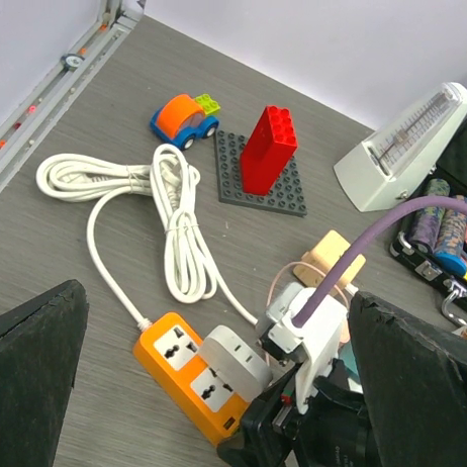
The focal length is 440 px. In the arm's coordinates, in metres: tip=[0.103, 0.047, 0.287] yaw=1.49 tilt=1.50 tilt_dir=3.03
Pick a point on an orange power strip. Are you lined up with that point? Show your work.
Orange power strip: pixel (210, 403)
Going straight down, the gripper lands at: (101, 451)
Error right in the image ≈ 0.085 m
Error up in the image ≈ 0.039 m
Image right, in the arm's axes = (cos(yaw), sin(yaw)) = (cos(1.49), sin(1.49)) = (0.081, 0.997)
Image up, in the arm's axes = (-sin(yaw), cos(yaw)) = (-0.997, 0.081)
Move = error right * image right + error up * image up = 0.085 * (0.081, 0.997) + 0.039 * (-0.997, 0.081) = (-0.032, 0.088) m
Target = tip + move = (0.103, 0.047) + (-0.032, 0.088) = (0.071, 0.135) m
Distance to move = sqrt((-0.032)^2 + 0.088^2) = 0.094 m
Lined up (within 0.02 m)? 0.094 >= 0.02, so no
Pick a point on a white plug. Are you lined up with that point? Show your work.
White plug: pixel (225, 353)
Going straight down, the gripper lands at: (101, 451)
Error right in the image ≈ 0.080 m
Error up in the image ≈ 0.065 m
Image right, in the arm's axes = (cos(yaw), sin(yaw)) = (cos(1.49), sin(1.49)) = (0.081, 0.997)
Image up, in the arm's axes = (-sin(yaw), cos(yaw)) = (-0.997, 0.081)
Move = error right * image right + error up * image up = 0.080 * (0.081, 0.997) + 0.065 * (-0.997, 0.081) = (-0.058, 0.085) m
Target = tip + move = (0.103, 0.047) + (-0.058, 0.085) = (0.045, 0.132) m
Distance to move = sqrt((-0.058)^2 + 0.085^2) = 0.103 m
Lined up (within 0.02 m)? 0.103 >= 0.02, so no
